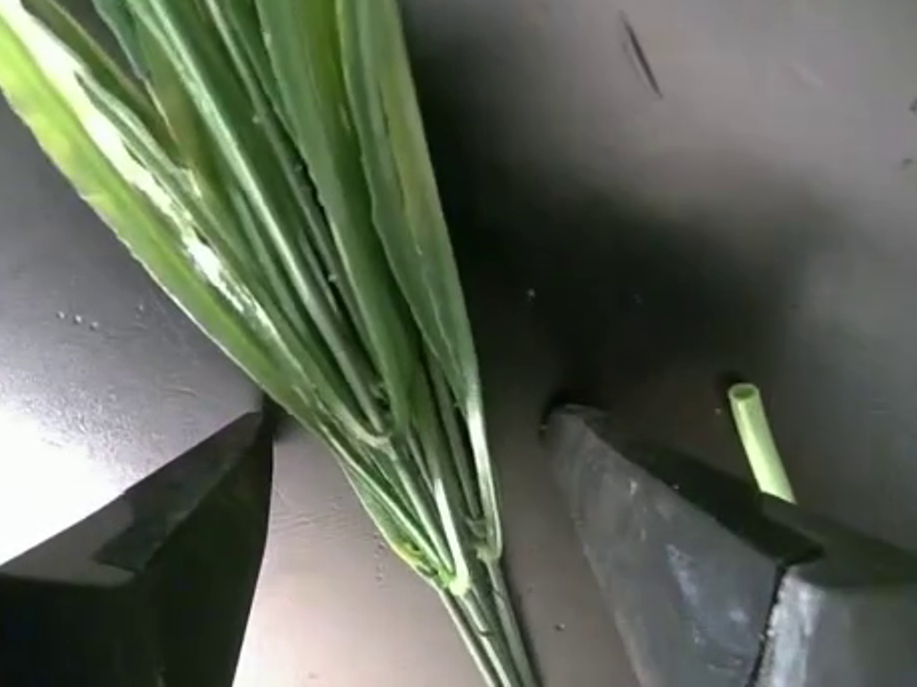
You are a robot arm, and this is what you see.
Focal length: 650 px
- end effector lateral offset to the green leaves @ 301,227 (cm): 2 to the left
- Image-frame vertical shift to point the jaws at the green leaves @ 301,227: up
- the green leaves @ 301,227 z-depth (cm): 9
